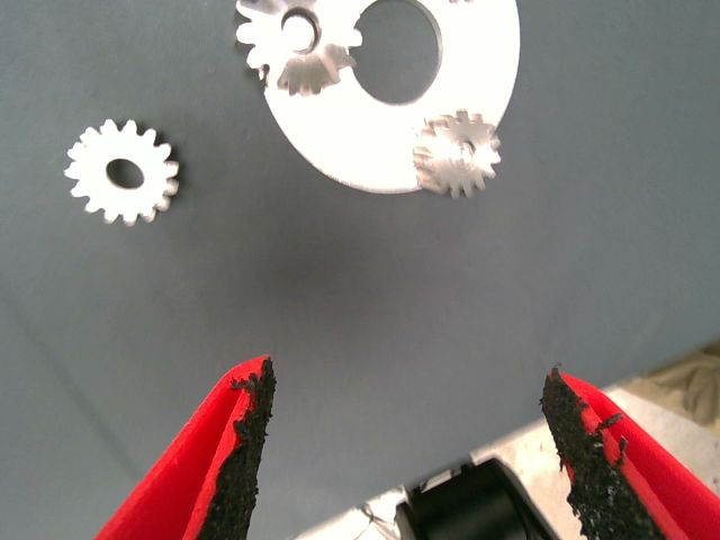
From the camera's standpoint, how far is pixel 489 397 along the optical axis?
1.110 ft

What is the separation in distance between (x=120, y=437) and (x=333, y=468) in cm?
14.1

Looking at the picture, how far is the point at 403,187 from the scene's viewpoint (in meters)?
0.248

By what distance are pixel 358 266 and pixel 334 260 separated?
0.015 metres

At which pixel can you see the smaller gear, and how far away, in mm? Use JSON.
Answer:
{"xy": [122, 172], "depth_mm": 192}

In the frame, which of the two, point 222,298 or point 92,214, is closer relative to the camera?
point 92,214

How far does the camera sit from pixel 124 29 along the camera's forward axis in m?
0.192

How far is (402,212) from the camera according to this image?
26.1 centimetres

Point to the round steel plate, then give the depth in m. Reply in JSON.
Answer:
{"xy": [485, 56], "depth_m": 0.234}

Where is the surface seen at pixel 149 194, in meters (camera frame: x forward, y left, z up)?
(0.193, 0.097, 0.036)

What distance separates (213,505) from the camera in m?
0.062

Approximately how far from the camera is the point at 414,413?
1.049 ft

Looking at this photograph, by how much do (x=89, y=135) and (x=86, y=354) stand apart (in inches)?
4.71

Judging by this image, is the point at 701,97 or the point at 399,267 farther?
the point at 701,97

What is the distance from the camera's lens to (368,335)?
28.5 cm

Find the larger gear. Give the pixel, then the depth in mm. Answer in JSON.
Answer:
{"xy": [299, 45], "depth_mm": 208}

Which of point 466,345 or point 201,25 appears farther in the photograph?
point 466,345

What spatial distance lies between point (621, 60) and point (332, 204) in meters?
0.201

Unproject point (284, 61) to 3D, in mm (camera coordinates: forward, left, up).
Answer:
(210, 40, 103)

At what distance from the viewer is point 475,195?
27.2cm
